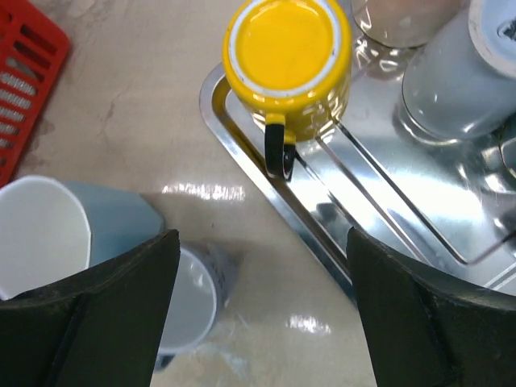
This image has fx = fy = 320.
is the yellow mug at pixel (287, 47) more right than the gripper fingers
Yes
How far forward of the tool tip is the yellow mug at pixel (287, 47), along the tool axis? Answer in a sentence.
Projected onto the approach axis, the distance from the fingertips to the yellow mug at pixel (287, 47) comes to 11.1 centimeters.
Along the gripper's forward direction, how far do the fingertips have left to the basket at pixel (35, 47)? Answer in a sentence.
The basket at pixel (35, 47) lies ahead of the gripper tips, along the gripper axis, by 19.7 centimeters.
In this wrist-cam shot, is the basket at pixel (35, 47) on the left or the right side of the fingers? Answer in a sentence.
Relative to the gripper, the basket at pixel (35, 47) is on the left.
